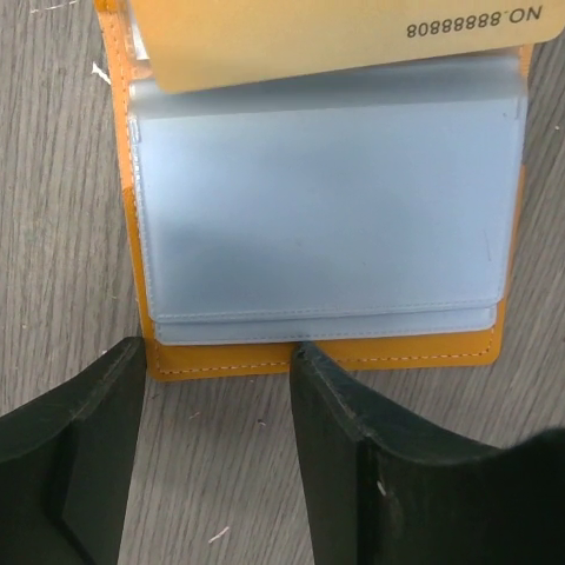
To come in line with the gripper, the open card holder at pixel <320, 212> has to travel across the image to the left.
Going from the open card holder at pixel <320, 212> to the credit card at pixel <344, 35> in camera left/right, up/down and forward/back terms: 0 centimetres to the right, 3 centimetres up and 2 centimetres back.
